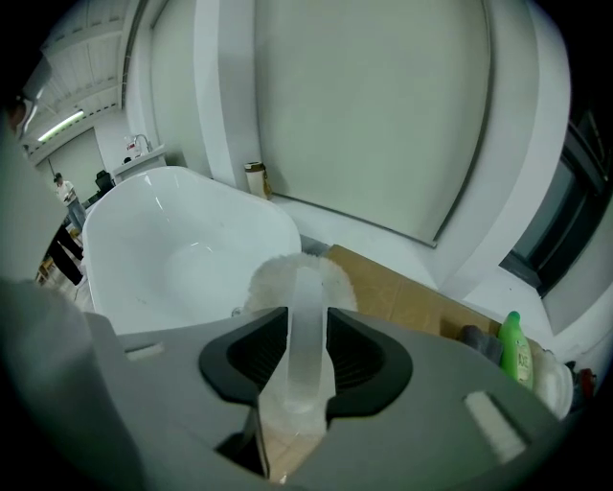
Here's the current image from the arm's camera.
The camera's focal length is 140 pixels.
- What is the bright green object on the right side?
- It is a green plastic bottle with a label on it.
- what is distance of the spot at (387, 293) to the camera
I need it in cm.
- 21 centimetres.
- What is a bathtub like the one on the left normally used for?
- It is normally filled with water so a person can bathe in it.
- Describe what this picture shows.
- A gripper with black fingers holds a pale handle attached to something white and fluffy, with a white bathtub on the left, a green bottle on the right and large pale panels on the wall behind.
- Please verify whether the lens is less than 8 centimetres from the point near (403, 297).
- Nope.
